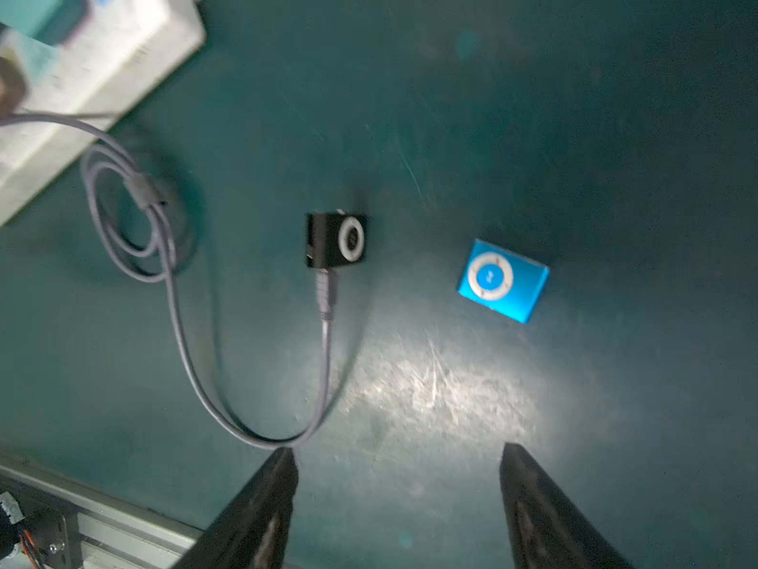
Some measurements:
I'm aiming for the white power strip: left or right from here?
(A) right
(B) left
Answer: B
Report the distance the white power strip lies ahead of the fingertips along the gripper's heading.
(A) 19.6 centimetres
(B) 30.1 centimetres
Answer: A
